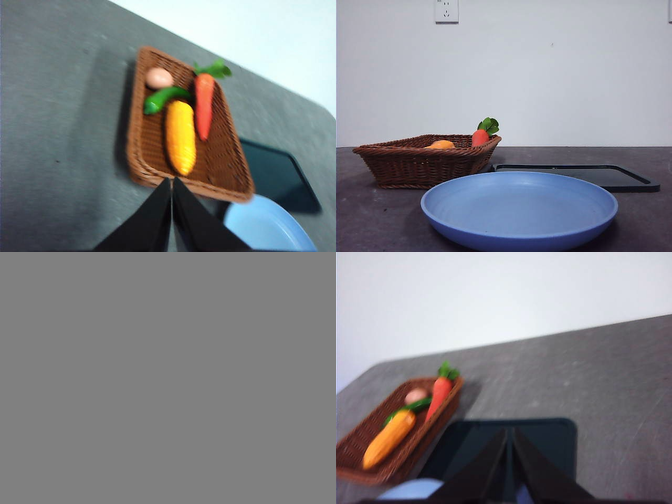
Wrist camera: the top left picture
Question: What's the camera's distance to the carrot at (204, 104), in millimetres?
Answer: 460 millimetres

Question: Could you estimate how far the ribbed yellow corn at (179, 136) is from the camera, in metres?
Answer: 0.355 metres

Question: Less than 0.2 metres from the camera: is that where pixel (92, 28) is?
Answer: no

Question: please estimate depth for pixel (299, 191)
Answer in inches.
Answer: 20.6 inches

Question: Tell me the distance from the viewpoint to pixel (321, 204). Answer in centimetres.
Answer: 54.0 centimetres

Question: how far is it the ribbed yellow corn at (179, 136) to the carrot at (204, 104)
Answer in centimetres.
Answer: 13.0 centimetres

